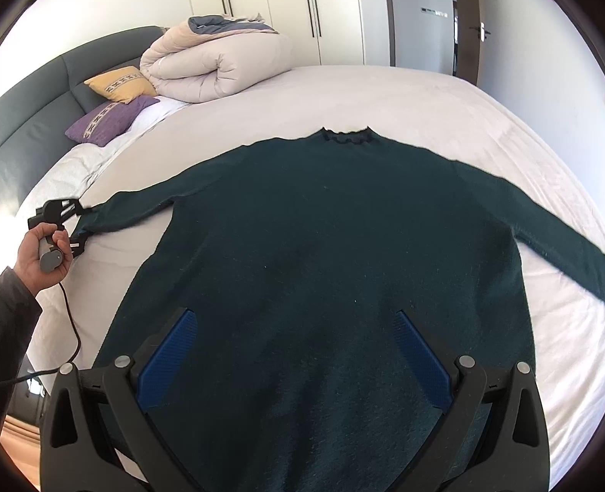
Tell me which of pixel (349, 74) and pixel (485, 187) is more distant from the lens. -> pixel (349, 74)
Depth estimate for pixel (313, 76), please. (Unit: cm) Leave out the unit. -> 115.1
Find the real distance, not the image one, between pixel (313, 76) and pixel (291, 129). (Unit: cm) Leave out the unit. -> 83.7
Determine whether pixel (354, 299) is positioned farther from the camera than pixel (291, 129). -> Nope.
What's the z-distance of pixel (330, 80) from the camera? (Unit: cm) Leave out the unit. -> 102.0
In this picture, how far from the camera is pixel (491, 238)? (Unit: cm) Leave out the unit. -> 26.2
